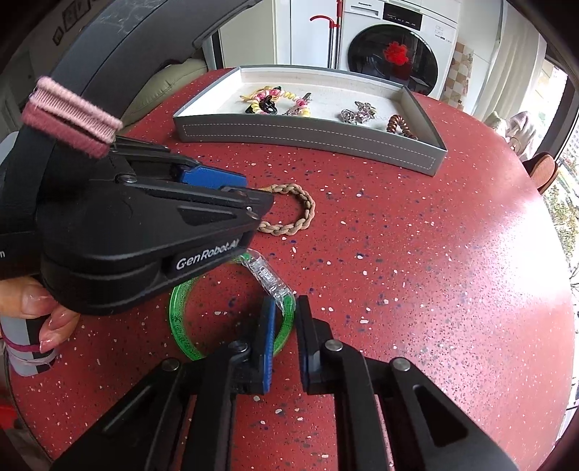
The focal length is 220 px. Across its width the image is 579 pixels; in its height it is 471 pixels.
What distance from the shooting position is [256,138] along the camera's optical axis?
0.666 ft

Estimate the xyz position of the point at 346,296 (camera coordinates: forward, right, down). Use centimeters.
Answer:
(13.2, 3.9, 3.0)

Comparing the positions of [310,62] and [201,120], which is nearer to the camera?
[201,120]

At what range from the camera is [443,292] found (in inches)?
5.10

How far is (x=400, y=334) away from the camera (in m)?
0.118

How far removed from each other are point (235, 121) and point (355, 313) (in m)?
0.194

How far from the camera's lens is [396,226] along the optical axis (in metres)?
0.157

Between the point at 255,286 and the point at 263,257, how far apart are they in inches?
0.75

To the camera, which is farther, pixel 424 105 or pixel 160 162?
pixel 424 105

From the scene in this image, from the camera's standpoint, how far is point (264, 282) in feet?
0.431

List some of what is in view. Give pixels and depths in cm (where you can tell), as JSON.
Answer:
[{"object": "clear clasp", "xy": [268, 277]}, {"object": "washing machine", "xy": [394, 54]}, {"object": "green glitter bangle", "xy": [181, 326]}, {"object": "red speckled round table", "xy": [434, 272], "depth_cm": 13.7}]

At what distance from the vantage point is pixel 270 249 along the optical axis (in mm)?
150

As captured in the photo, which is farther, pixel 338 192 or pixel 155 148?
pixel 338 192

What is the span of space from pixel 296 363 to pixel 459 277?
13.9cm

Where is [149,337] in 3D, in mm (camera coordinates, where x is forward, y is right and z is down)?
(119, -88, 59)

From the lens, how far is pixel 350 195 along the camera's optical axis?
0.566 ft

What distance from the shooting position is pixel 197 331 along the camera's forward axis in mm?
123

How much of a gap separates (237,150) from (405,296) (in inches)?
7.76
